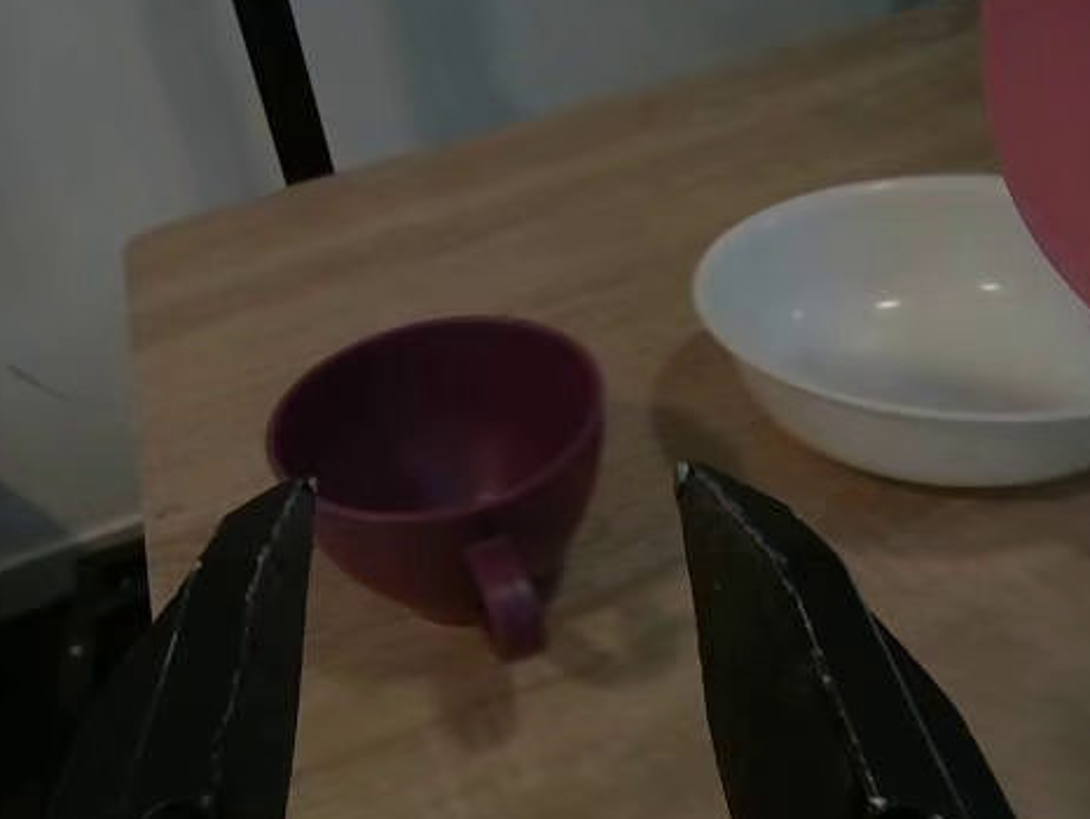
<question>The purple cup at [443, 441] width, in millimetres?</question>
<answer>approx. 96 mm</answer>
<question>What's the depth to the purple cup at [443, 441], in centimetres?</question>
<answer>approx. 30.6 cm</answer>
